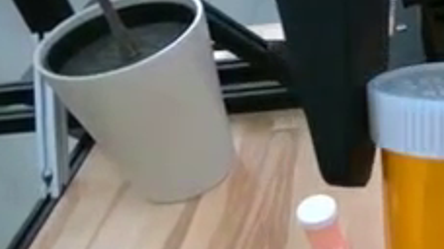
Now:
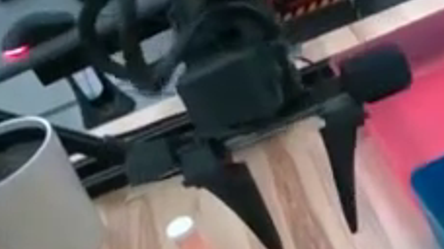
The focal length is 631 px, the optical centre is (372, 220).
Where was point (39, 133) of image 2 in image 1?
[188, 14]
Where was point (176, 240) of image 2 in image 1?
[306, 226]
